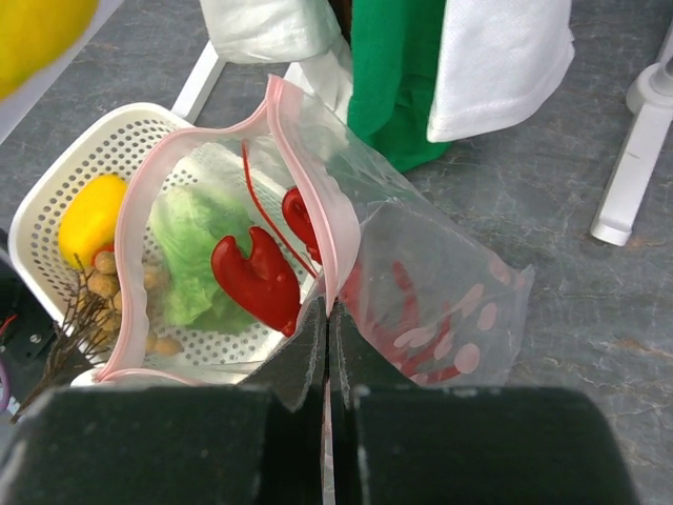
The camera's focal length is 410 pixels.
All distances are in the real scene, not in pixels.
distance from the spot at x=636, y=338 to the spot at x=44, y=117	835 mm
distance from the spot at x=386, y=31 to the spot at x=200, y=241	269 mm
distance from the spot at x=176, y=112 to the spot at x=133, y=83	133 mm
